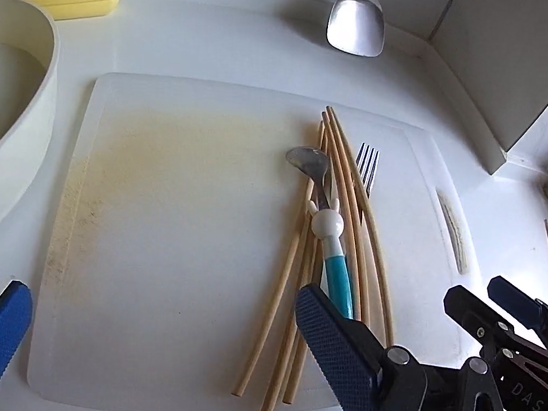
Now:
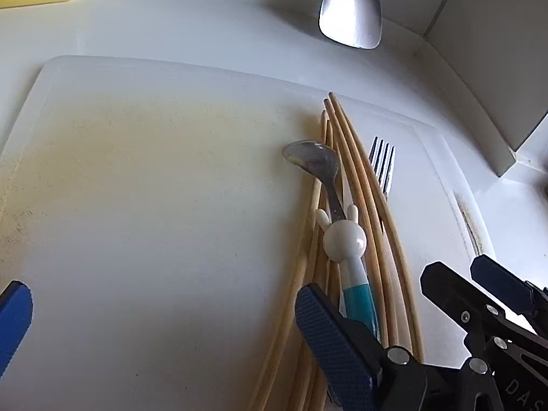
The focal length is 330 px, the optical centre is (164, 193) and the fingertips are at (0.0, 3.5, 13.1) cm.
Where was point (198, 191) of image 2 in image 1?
[221, 186]
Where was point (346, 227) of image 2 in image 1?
[329, 214]
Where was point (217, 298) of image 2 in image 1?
[233, 262]
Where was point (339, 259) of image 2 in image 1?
[322, 237]
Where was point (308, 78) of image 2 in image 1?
[313, 88]
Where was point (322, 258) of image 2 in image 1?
[311, 236]
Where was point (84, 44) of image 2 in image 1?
[120, 57]
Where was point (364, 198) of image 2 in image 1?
[346, 192]
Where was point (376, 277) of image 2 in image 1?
[352, 253]
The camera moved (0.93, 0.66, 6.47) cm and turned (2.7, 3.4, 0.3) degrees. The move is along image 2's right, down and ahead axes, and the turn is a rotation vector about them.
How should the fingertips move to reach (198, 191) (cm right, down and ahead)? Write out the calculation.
Same point in image 1: (221, 186)
Lens distortion: small
Corrected for the turn = (221, 186) rotated by (-2.7, -3.4, -0.3) degrees = (201, 201)
Parallax in y = 201 - 191 = 10 px
Pixels from centre = 201 - 193 = 8 px
Depth = (focal length * move down - pixels from centre * move ahead) / parallax = (330 * 0.66 - 8 * 6.47) / 10 = (217.8 - 51.76) / 10 = 166.04 / 10 = 16.6 cm
Right of the camera = (x - centre x) * depth / focal length = (198 - 164) * 16.6 / 330 = 1.7 cm
Down from the camera = (y - centre y) * depth / focal length = (191 - 193) * 16.6 / 330 = -0.1 cm
From the fingertips = (right, down, depth) - fingertips = (1.7, -0.1, 16.6) - (0.0, 3.5, 13.1) = (1.7, -3.6, 3.5) cm
If I closed now, would that point be between the fingertips? no
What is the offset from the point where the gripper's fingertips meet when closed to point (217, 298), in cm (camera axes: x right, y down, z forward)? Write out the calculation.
Same point in image 1: (233, 262)
Lens distortion: too large to triangulate
Depth: about 14.0 cm
Right of the camera: about 2.4 cm
Down from the camera: about 4.7 cm
From the fingertips = (right, down, depth) - fingertips = (2.4, 4.7, 14.0) - (0.0, 3.5, 13.1) = (2.4, 1.2, 0.9) cm
If I closed now, would that point be between the fingertips? maybe
